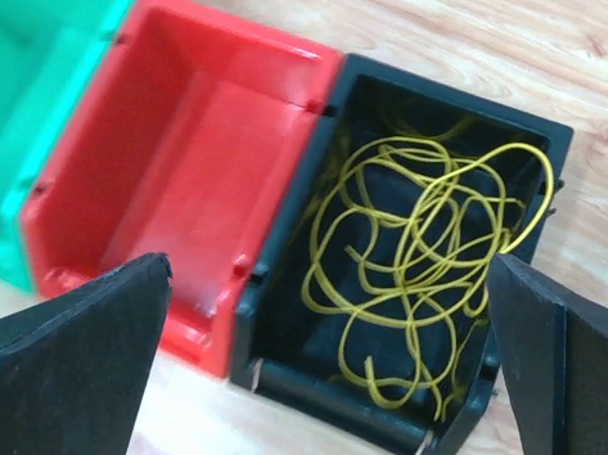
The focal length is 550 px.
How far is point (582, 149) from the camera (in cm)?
34.4
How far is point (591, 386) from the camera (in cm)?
8.8
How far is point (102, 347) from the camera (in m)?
0.11
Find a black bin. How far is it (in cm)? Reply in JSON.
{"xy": [386, 102], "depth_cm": 30.2}
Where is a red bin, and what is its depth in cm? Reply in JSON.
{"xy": [166, 178], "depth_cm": 35.4}
